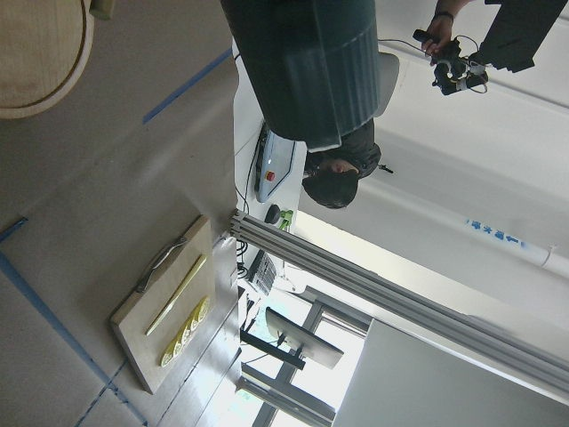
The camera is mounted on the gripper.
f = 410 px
- The surface at (x=203, y=76) is how far from the surface at (x=462, y=60)? Report lengths in mm. Digits only.
= 871
- From this vantage point, how far off is the surface at (x=220, y=108)? Report lengths in mm. Digits only.
= 637
- Give me the difference in range between the surface at (x=462, y=60) and the surface at (x=79, y=387), the first being farther. Report lengths in mm. Digits only.
= 537
- Tell which is farther away: the surface at (x=57, y=364) or the surface at (x=132, y=304).
= surface at (x=132, y=304)
- distance camera the surface at (x=197, y=352)
Report lengths in mm. Digits only.
= 1073
- Give me the range from the camera to the surface at (x=203, y=76). Report lengths in mm. Digits only.
= 553
- Estimate the real-world distance between the surface at (x=220, y=108) and the surface at (x=197, y=352). Report lengths in mm. Digits only.
= 691
